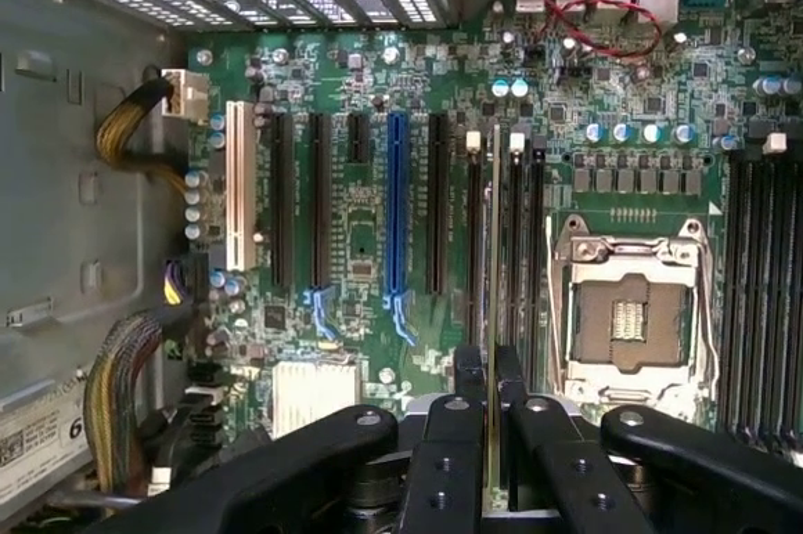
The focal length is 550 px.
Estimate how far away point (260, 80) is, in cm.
28.1
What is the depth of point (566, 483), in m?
0.08
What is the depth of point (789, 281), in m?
0.26
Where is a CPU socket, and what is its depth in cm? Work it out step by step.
Location: (630, 318)
Endpoints: (565, 318), (709, 318)
Size in pixels = 709 − 565 = 144 px
Physical size ≈ 7.0 cm
Depth = focal length × physical size ÷ size in pixels = 550 × 7.0 ÷ 144 = 26.7 cm
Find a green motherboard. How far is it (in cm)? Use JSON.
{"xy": [353, 230], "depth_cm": 28.3}
